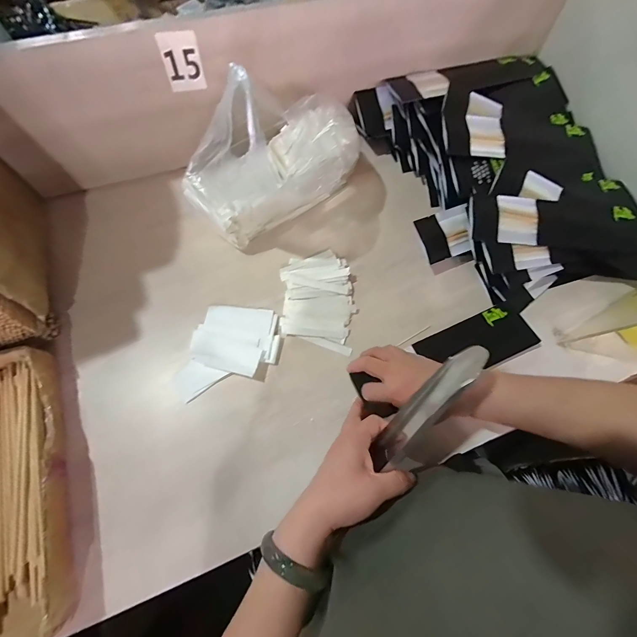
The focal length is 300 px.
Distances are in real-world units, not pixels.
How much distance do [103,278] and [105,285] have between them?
0.047 feet

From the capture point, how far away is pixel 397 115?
54.3cm

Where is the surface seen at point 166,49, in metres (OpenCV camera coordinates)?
(-0.203, -0.359, 0.403)

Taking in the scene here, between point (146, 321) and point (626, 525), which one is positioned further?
point (146, 321)

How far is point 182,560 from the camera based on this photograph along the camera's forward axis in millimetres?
358

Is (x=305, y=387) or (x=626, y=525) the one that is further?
(x=305, y=387)

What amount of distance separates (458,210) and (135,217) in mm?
539

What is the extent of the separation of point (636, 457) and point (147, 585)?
518 mm

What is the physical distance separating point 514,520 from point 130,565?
0.414 meters

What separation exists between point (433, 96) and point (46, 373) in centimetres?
71.9

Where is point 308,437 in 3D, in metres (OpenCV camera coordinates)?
(-0.013, 0.160, 0.404)

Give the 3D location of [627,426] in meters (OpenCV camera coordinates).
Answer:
(0.270, 0.094, 0.264)

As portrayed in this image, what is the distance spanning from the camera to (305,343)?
1.489 ft

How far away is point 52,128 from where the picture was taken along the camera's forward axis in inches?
17.37

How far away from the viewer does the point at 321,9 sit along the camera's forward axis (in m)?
0.542

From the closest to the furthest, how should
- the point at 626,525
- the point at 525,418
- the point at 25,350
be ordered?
the point at 626,525, the point at 525,418, the point at 25,350

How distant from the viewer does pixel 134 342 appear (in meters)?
0.448

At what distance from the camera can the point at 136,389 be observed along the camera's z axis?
418 millimetres

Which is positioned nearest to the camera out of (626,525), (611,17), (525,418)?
(626,525)

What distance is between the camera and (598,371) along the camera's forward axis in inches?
17.54

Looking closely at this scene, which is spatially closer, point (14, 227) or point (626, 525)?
point (626, 525)

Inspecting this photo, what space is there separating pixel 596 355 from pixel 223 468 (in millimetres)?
559

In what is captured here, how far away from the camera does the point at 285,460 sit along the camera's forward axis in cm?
39.3
